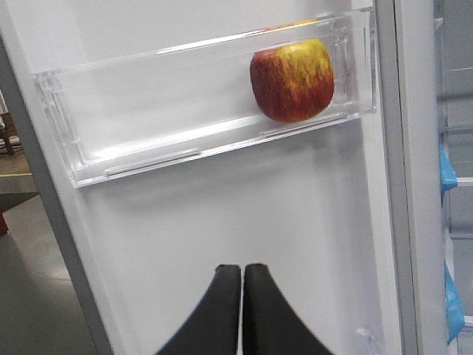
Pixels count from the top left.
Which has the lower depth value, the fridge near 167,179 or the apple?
apple
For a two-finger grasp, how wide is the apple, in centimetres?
7
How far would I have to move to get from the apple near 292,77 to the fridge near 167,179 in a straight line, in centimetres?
16
